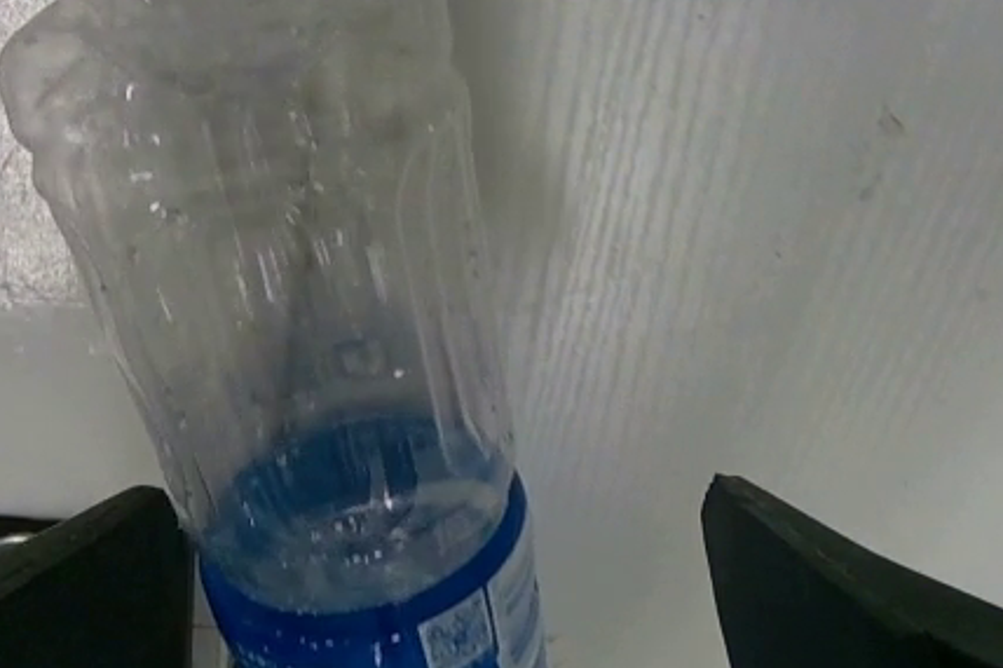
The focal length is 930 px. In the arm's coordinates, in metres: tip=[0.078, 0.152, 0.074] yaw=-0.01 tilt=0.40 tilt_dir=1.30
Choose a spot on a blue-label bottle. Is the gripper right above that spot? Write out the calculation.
Blue-label bottle: pixel (359, 544)
Spot straight below the gripper: (415, 351)
Gap right in the picture: about -0.013 m
Gap up in the picture: about -0.017 m
Picture right, in the arm's axes = (cos(yaw), sin(yaw)) = (cos(-0.01), sin(-0.01)) = (1.000, -0.010)
Picture up, in the arm's axes = (-sin(yaw), cos(yaw)) = (0.010, 1.000)
Move = gap right * picture right + gap up * picture up = -0.013 * (1.000, -0.010) + (-0.017) * (0.010, 1.000) = (-0.013, -0.017) m
Goal = tip + move = (0.078, 0.152) + (-0.013, -0.017) = (0.065, 0.135) m
Length of the move = sqrt((-0.013)^2 + (-0.017)^2) = 0.021 m
Lined up (within 0.02 m)? 0.021 >= 0.02, so no
